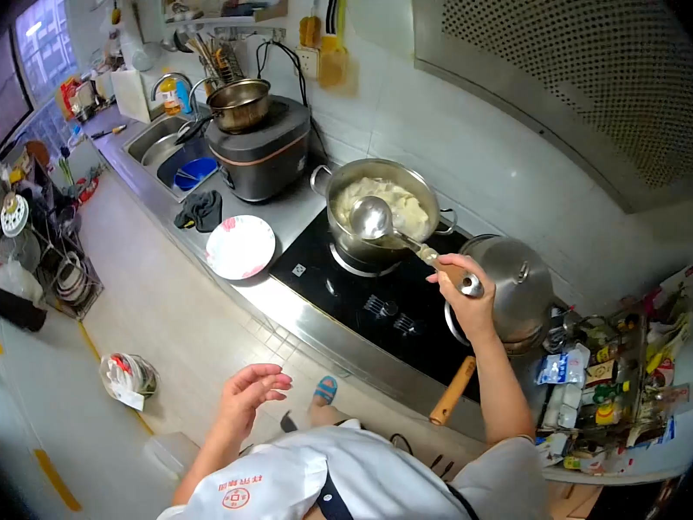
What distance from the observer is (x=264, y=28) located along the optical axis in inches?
21.36

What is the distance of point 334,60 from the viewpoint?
1.846ft

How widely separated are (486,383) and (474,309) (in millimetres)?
124

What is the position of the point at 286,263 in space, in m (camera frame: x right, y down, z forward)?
(-0.174, 0.011, 0.766)

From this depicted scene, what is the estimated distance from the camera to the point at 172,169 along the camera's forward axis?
977 mm

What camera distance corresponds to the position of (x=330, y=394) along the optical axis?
1.19 meters

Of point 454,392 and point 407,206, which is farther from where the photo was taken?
point 407,206

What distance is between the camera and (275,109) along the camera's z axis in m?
0.65

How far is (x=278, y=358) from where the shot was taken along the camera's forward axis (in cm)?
130.8

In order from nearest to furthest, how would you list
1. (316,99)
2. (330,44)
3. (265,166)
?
(330,44), (316,99), (265,166)

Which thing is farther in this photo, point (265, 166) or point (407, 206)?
point (265, 166)

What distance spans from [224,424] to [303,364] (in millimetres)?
1046

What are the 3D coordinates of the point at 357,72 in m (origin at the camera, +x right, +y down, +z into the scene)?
(0.029, -0.498, 0.581)

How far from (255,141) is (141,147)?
1.60 meters

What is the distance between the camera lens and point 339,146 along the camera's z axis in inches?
32.01

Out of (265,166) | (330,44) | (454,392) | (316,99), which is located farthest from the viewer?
(265,166)

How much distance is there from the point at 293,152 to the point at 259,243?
328 millimetres

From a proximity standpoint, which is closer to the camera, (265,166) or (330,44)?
(330,44)

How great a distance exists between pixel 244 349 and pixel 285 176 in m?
0.99

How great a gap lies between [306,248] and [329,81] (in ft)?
1.67

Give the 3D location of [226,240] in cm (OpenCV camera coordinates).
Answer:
(-34.0, -5.3, 70.1)

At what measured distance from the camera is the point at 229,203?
825mm

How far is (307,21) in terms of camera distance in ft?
1.56
